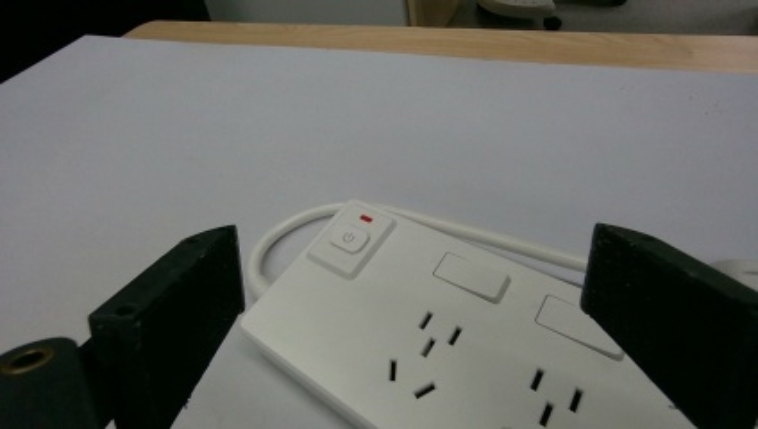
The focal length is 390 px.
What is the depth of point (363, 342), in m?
0.15
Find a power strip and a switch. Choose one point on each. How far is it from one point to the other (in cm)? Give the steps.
Power strip: pixel (428, 335), depth ≈ 14.9 cm
Switch: pixel (480, 279), depth ≈ 15.9 cm
Offset in the image plane ≈ 3.0 cm
Depth offset = 15.9 − 14.9 = 1.0 cm
Straight-line distance = √(offset in the image plane² + depth offset²) = √(3.0² + 1.0²) = 3.2 cm
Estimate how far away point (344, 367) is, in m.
0.15
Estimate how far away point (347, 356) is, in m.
0.15
